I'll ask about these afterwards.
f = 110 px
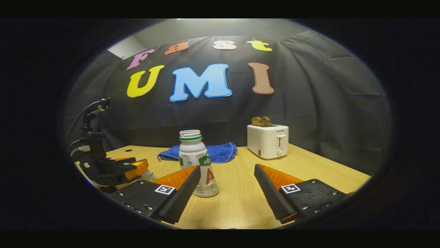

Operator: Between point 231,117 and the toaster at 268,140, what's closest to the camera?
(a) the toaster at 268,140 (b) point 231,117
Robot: (a) the toaster at 268,140
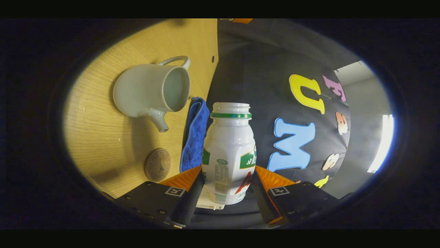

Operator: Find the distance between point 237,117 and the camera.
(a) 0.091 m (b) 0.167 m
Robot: (a) 0.091 m
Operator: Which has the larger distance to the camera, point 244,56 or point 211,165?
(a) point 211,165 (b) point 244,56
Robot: (b) point 244,56
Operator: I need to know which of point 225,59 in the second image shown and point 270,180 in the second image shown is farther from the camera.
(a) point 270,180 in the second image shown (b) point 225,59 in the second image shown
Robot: (b) point 225,59 in the second image shown
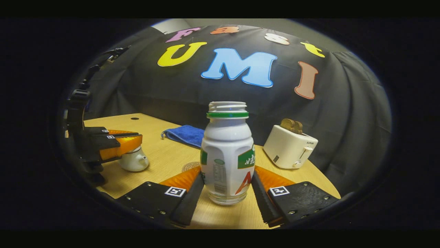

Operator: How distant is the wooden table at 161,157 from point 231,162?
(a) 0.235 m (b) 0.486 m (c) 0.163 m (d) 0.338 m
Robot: (a) 0.235 m
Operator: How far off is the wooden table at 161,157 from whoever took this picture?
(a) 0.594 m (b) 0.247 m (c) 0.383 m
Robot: (b) 0.247 m
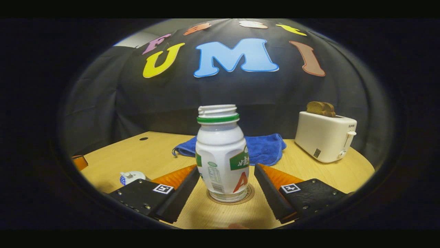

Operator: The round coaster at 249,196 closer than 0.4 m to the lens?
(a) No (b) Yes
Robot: (b) Yes
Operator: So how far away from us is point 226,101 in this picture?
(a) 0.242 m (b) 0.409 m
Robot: (b) 0.409 m
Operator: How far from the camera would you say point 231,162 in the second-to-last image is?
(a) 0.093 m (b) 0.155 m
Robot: (a) 0.093 m
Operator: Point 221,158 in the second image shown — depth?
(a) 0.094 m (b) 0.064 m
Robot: (a) 0.094 m
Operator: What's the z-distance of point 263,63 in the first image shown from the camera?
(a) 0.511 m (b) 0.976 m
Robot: (a) 0.511 m
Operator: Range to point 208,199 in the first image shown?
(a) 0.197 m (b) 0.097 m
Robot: (a) 0.197 m
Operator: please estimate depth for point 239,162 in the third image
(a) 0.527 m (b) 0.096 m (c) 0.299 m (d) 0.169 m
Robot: (b) 0.096 m
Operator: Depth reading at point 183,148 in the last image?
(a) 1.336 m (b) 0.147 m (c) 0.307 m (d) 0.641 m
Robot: (c) 0.307 m
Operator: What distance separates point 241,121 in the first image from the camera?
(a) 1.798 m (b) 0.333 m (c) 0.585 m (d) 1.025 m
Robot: (c) 0.585 m
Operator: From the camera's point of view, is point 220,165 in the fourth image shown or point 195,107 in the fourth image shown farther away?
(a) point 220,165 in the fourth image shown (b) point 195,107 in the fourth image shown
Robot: (b) point 195,107 in the fourth image shown
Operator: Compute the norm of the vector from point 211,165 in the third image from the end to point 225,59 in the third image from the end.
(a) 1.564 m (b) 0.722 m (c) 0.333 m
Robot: (b) 0.722 m
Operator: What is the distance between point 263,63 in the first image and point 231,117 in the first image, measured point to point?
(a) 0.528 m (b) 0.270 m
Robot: (a) 0.528 m
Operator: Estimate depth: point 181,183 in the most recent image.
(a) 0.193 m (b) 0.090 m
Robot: (b) 0.090 m
